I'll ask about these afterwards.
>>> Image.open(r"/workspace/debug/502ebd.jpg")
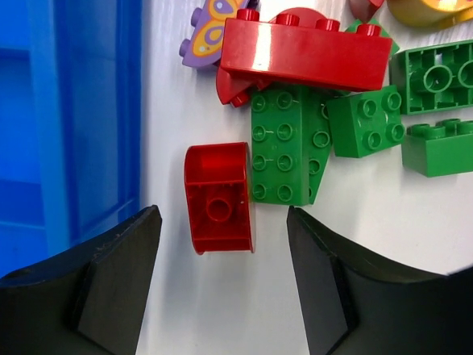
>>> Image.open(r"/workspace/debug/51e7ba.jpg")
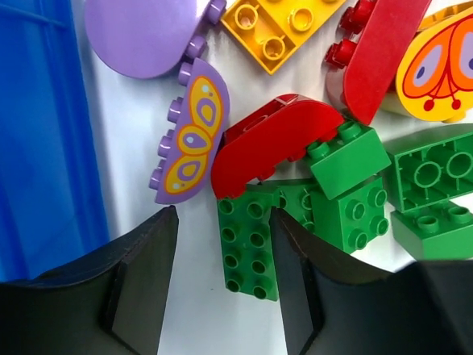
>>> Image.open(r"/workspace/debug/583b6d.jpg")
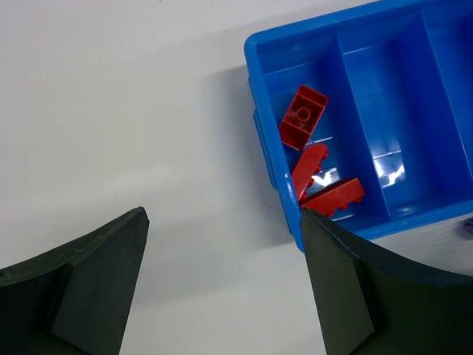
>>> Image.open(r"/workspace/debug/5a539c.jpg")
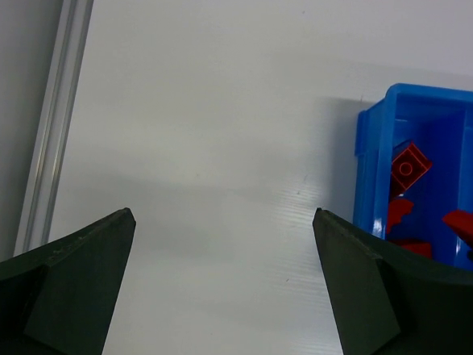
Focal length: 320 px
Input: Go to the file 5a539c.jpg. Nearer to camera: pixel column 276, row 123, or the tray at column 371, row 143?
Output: the tray at column 371, row 143
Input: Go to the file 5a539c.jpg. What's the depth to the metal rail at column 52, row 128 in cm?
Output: 37.5 centimeters
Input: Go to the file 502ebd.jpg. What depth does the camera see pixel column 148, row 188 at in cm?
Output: 20.7 centimeters
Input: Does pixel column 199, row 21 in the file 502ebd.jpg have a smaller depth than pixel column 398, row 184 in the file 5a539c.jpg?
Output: yes
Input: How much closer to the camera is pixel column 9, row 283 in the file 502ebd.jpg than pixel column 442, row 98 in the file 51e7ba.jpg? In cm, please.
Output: 6.5 centimeters
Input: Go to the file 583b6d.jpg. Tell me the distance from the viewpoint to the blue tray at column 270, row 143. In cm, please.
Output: 27.1 centimeters
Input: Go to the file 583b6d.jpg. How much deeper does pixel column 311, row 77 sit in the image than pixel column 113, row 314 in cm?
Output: 23.9 centimeters
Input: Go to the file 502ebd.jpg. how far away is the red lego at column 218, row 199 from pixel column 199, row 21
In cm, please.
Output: 8.7 centimeters
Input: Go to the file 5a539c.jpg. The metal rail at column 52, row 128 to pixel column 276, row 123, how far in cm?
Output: 26.6 centimeters
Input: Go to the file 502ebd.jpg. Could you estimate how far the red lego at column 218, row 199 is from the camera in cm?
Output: 16.2 centimeters
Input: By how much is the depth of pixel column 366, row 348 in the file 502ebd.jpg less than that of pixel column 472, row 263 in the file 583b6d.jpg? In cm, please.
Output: 27.2 centimeters
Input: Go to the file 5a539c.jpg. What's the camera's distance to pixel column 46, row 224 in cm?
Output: 36.2 centimeters
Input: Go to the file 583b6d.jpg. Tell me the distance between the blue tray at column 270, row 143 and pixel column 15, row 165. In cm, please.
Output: 29.6 centimeters
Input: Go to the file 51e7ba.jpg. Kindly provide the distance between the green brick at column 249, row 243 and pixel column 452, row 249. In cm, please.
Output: 10.0 centimeters
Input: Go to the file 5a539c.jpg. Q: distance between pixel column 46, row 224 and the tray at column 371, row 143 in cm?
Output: 36.9 centimeters
